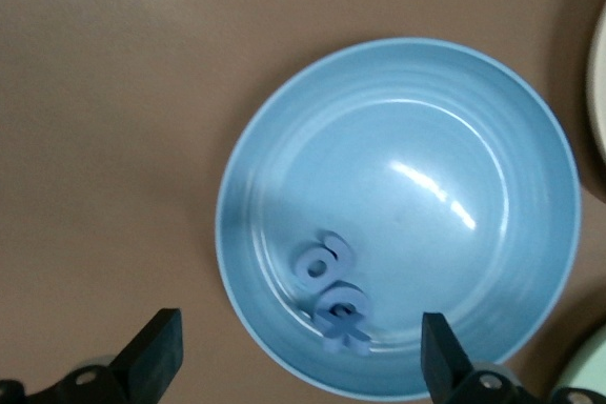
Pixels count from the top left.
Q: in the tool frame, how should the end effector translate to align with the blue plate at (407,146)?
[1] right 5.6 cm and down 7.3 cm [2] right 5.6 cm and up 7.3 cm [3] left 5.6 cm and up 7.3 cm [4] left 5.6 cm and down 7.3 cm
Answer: [2] right 5.6 cm and up 7.3 cm
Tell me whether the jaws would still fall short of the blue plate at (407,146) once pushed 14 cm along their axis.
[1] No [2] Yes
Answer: [1] No
